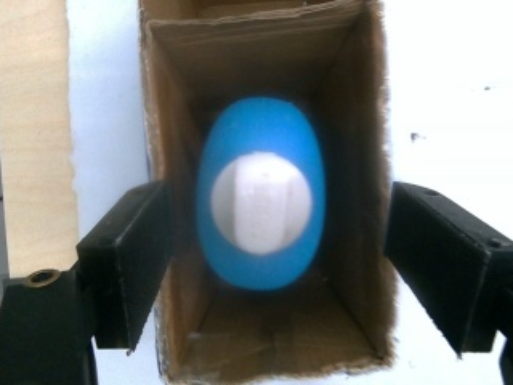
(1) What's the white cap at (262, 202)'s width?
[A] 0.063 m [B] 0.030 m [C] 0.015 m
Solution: B
